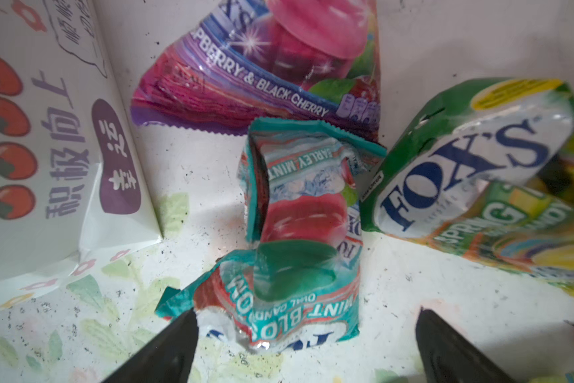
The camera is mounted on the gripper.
If a flashlight at the green packet seen at (471, 156) were aimed straight at the teal packet seen at (299, 243), which way across the photo would its beam point, left or right?
Answer:
Left
A mislabeled point sits on the purple packet seen at (270, 62) although it was supposed to mark the green packet seen at (471, 156). Is the mistake an offset to the left or right?
Answer:
Left
If the photo were rotated 90 degrees clockwise, which would be further right: the teal packet seen at (299, 243) or the purple packet seen at (270, 62)?
Answer:
The purple packet
Suppose the image is rotated 180 degrees. Which of the green packet seen at (471, 156) or the purple packet seen at (270, 62) would end up nearer the top edge?
Answer:
The green packet
